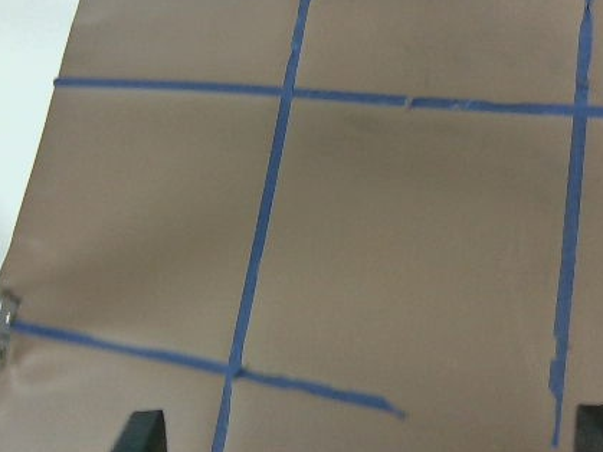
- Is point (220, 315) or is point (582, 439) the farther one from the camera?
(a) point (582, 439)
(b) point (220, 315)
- b
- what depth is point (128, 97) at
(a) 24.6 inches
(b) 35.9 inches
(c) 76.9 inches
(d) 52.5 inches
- a
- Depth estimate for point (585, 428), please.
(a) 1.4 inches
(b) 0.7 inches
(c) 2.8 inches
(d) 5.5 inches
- d
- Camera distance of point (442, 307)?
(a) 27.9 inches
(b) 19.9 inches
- b
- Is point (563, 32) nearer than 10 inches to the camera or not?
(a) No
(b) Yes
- a
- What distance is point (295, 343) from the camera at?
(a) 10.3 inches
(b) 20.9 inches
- b
